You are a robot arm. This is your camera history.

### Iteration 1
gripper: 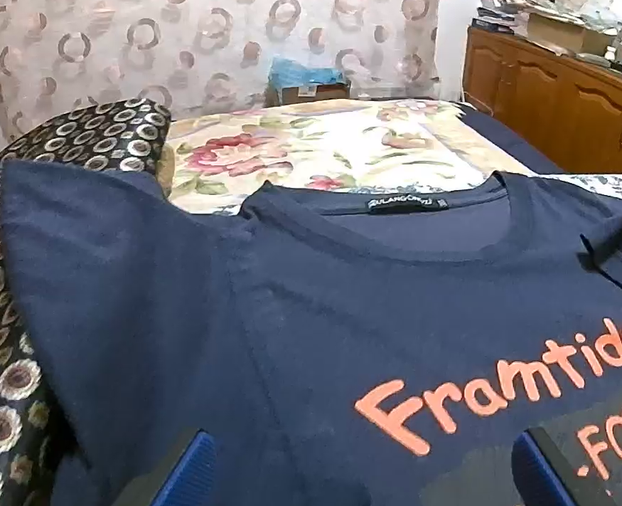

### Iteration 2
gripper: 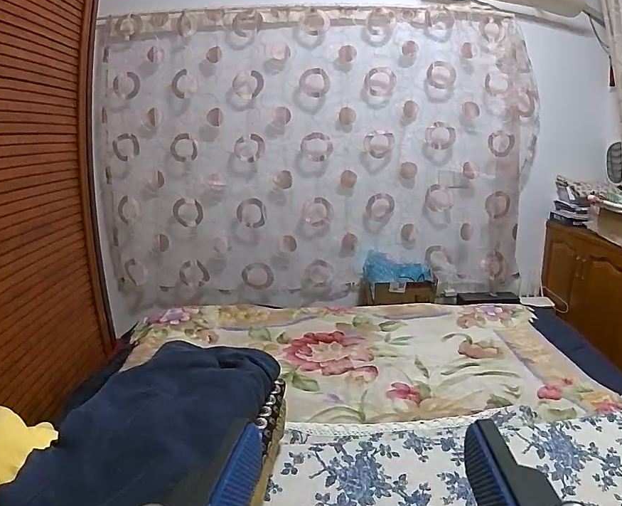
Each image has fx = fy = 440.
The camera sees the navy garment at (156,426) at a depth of 12.8 inches.
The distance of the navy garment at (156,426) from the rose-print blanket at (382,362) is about 36.9 inches.
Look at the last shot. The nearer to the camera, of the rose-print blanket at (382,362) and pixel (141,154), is the rose-print blanket at (382,362).
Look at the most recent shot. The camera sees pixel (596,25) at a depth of 76.3 inches.
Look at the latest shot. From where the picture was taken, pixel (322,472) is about 15.4 inches away.
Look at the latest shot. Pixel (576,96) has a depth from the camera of 80.5 inches.
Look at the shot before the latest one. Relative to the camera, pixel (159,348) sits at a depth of 6.9 inches.
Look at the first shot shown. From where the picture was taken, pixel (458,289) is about 9.4 inches away.
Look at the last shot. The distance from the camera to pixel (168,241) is 84.9 inches.
